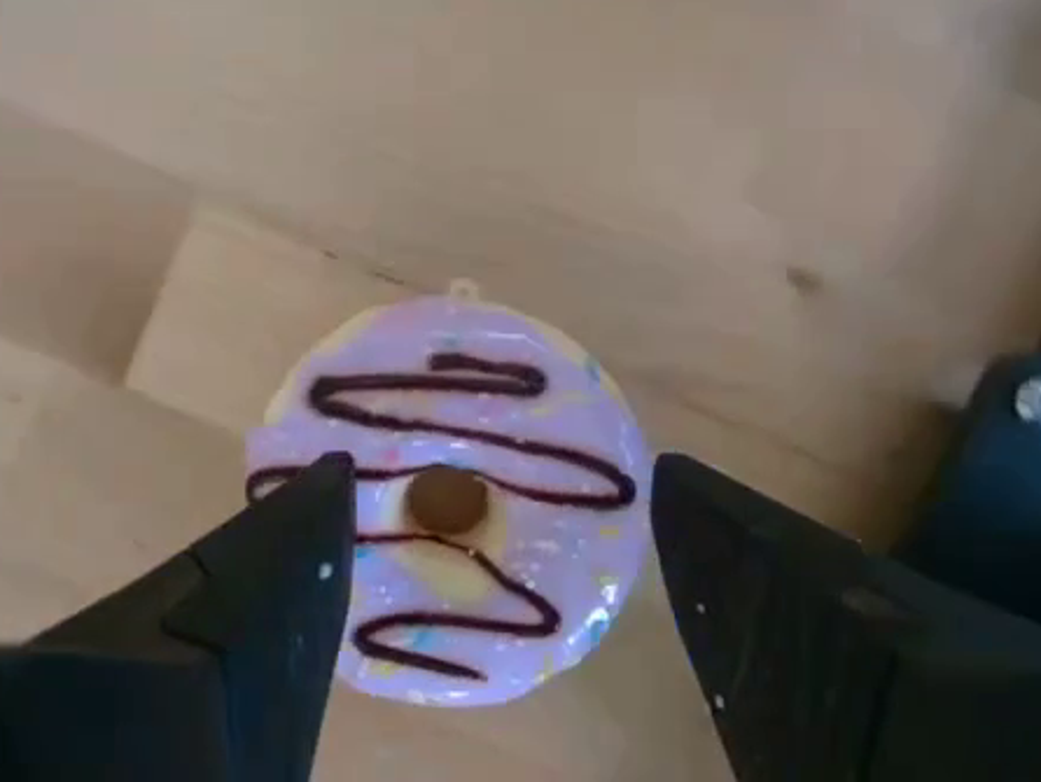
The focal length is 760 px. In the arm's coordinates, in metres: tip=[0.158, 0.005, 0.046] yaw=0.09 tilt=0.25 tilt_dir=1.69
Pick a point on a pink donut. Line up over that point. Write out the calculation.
Pink donut: at (451, 521)
Spot straight below the gripper: (504, 429)
Gap right in the image: about -0.011 m
Gap up in the image: about -0.019 m
Image right, in the arm's axes = (cos(yaw), sin(yaw)) = (cos(0.09), sin(0.09)) = (0.996, 0.090)
Image up, in the arm's axes = (-sin(yaw), cos(yaw)) = (-0.090, 0.996)
Move = gap right * image right + gap up * image up = -0.011 * (0.996, 0.090) + (-0.019) * (-0.090, 0.996) = (-0.009, -0.020) m
Goal = tip + move = (0.158, 0.005) + (-0.009, -0.020) = (0.149, -0.015) m
Length of the move = sqrt((-0.009)^2 + (-0.020)^2) = 0.022 m
Lined up to begin with (within 0.02 m)? 0.022 >= 0.02, so no
